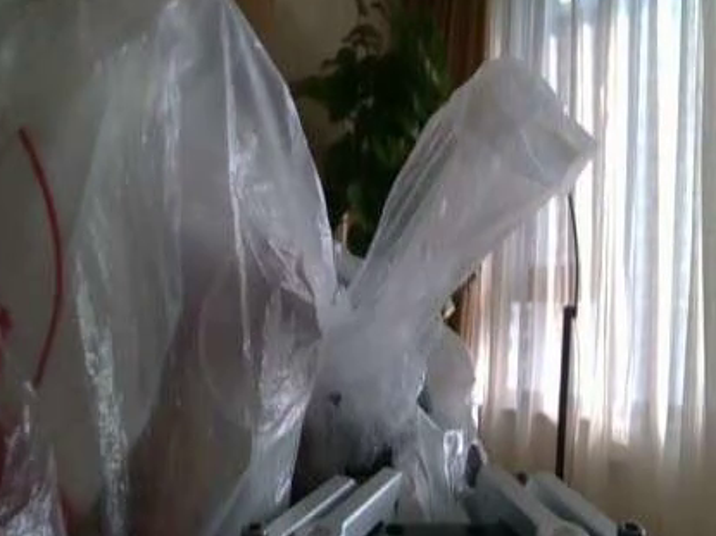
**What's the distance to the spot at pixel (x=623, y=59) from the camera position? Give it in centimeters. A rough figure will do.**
That's 235 cm.

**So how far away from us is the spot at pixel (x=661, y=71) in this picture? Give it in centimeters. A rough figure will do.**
I'd say 223 cm.

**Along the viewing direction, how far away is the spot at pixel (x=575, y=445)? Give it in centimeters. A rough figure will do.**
220 cm, roughly.

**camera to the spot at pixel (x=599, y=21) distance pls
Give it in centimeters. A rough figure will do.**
It's 246 cm away.

